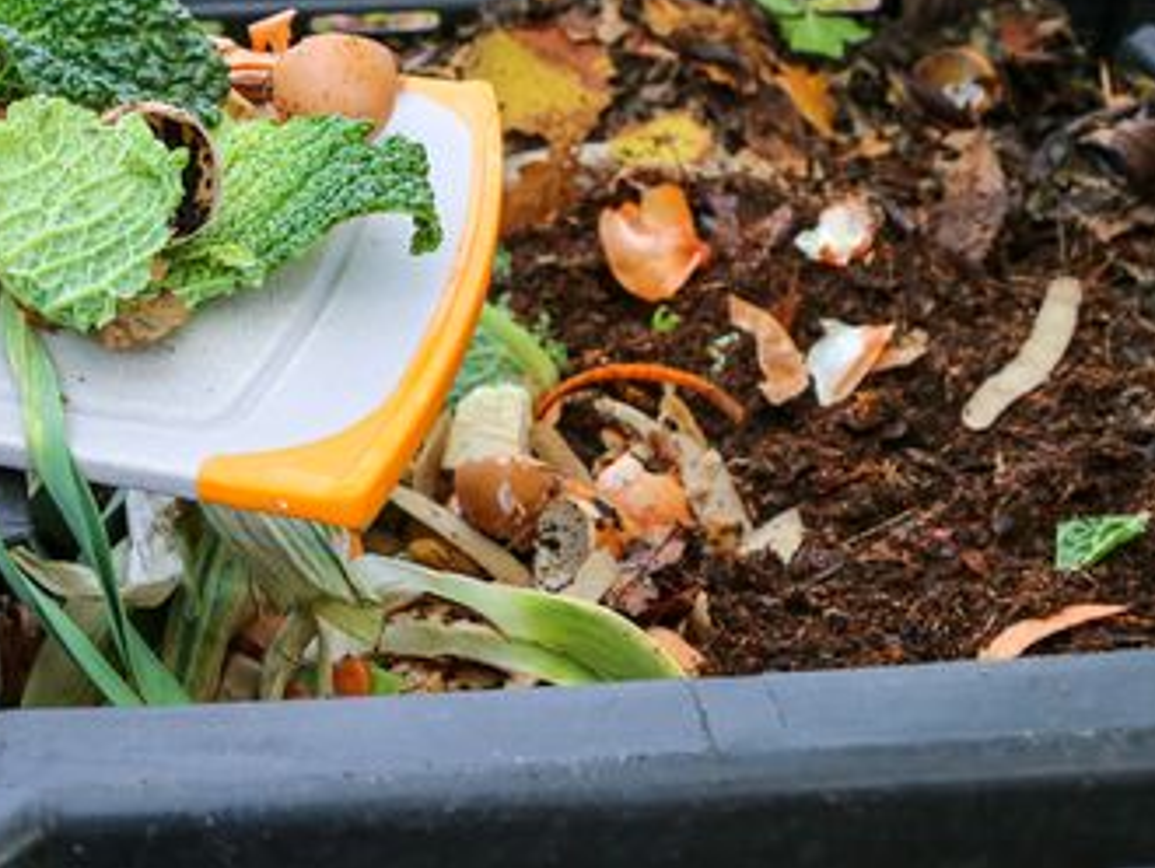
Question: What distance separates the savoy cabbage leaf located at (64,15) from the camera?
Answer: 110.9 cm

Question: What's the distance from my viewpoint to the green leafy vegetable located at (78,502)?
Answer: 99.5 cm

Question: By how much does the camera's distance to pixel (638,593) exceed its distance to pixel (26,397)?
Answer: 15.7 cm

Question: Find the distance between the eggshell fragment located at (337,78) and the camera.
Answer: 115.5 cm

